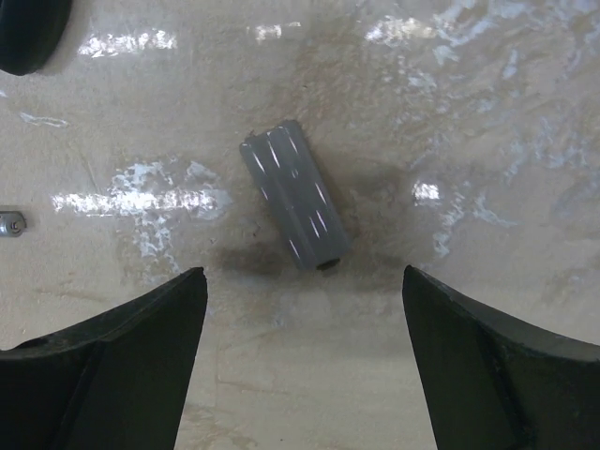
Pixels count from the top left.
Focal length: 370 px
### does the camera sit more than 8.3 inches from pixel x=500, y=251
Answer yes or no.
no

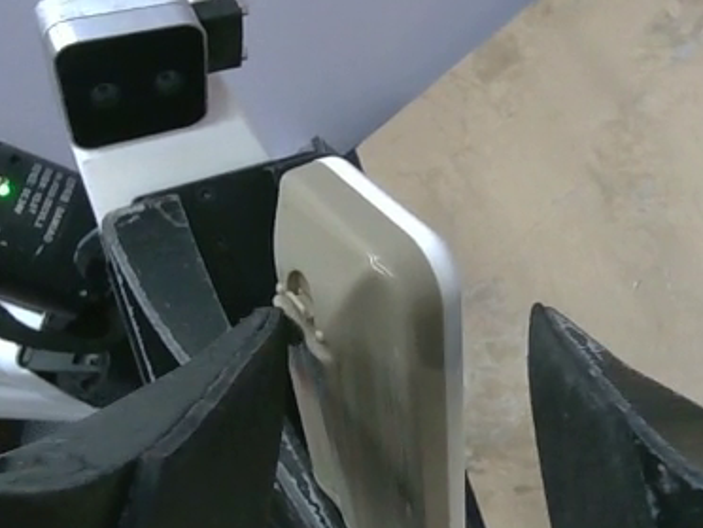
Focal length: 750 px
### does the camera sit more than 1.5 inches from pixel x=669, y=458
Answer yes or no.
yes

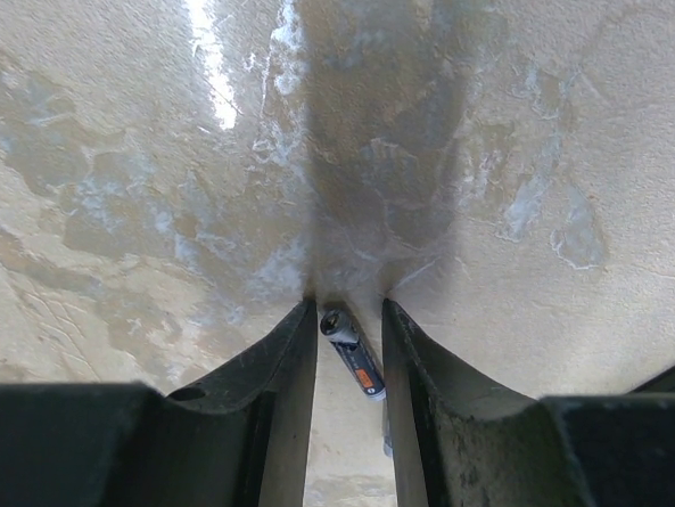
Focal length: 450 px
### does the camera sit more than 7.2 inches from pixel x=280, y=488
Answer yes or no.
no

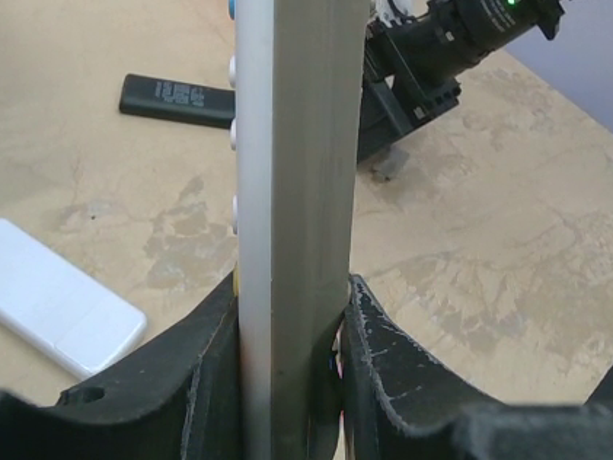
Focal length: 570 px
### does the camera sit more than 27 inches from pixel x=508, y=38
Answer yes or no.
no

